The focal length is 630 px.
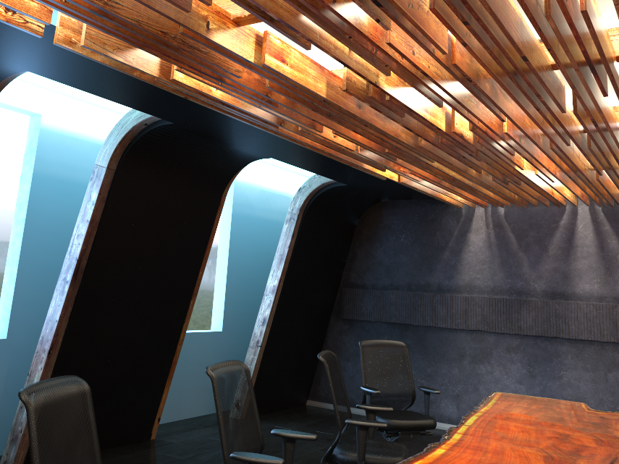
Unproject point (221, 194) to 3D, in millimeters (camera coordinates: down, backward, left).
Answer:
(-418, -7062, 975)

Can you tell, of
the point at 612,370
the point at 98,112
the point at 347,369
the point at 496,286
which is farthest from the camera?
the point at 347,369

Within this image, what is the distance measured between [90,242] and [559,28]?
4.42 meters

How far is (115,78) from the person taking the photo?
14.0ft

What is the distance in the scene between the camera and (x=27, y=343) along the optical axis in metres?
6.42

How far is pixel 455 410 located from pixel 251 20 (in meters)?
6.93

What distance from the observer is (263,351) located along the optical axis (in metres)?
8.69

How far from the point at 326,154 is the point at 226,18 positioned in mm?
2733

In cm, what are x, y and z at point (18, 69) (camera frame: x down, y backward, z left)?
(-110, -418, 199)

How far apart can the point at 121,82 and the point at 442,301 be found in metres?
6.03

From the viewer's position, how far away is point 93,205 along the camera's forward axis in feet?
18.8

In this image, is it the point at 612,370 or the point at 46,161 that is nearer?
the point at 46,161

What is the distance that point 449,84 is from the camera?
3860 millimetres

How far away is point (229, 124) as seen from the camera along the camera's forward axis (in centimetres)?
539

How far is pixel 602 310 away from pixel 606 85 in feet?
16.5

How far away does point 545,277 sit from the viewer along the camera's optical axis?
844 centimetres

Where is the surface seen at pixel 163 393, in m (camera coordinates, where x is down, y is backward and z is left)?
(1.74, -7.24, 1.59)

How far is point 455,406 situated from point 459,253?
1.99m

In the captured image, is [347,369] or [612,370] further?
[347,369]

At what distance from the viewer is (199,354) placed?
28.4ft

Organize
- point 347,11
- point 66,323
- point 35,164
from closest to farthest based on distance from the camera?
point 347,11 → point 66,323 → point 35,164

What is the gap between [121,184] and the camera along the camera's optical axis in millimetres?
5854
